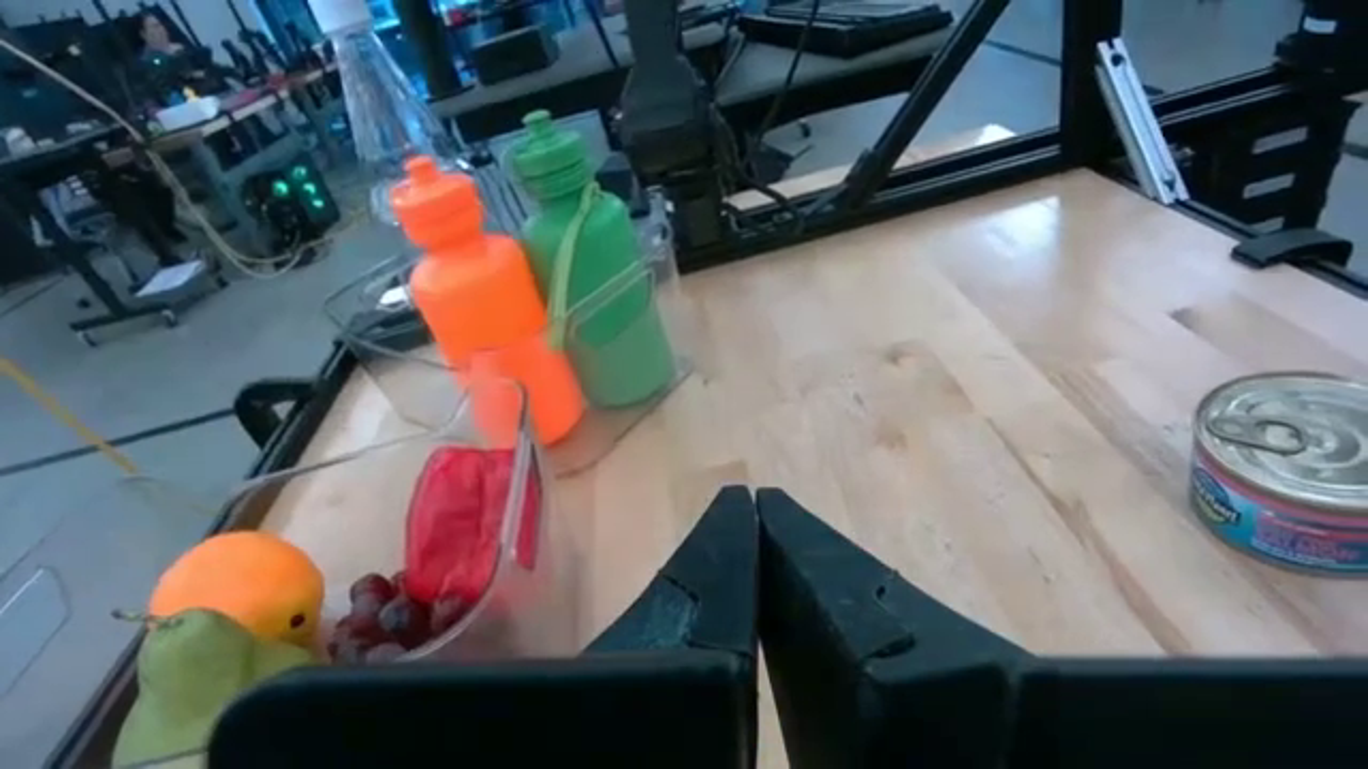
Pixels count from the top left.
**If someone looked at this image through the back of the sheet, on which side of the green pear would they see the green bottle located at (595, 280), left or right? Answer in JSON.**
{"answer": "left"}

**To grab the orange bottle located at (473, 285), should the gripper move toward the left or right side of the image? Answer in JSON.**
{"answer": "left"}

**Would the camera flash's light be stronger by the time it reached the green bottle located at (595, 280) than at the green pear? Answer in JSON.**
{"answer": "no"}

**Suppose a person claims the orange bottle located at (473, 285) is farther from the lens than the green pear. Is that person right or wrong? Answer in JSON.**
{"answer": "right"}

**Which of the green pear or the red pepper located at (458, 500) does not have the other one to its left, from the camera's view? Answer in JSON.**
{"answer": "the green pear"}

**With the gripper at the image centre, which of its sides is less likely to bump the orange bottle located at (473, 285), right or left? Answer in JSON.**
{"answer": "right"}

